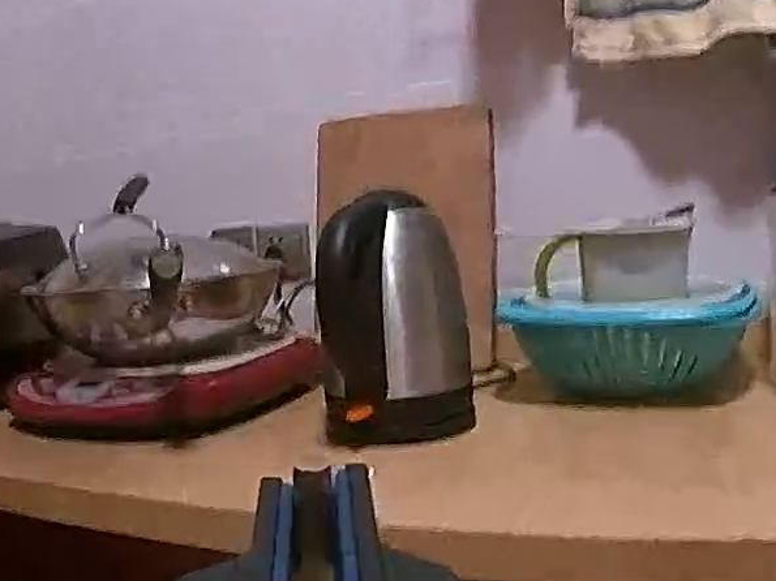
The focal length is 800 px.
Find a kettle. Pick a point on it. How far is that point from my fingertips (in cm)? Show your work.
Where the fingertips would meet: at (316, 522), depth ≈ 12.9 cm
Kettle: at (394, 336), depth ≈ 71.8 cm
Forward = object depth − fingertip depth = 71.8 − 12.9 = 58.9 cm
Right of the fingertips ≈ 7.5 cm
Down from the fingertips ≈ -0.5 cm
Distance = √(forward² + right² + down²) = √(58.9² + 7.5² + (-0.5)²) = 59.4 cm
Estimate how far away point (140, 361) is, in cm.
89.1
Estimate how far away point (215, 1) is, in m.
1.220
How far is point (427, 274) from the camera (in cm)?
73.0
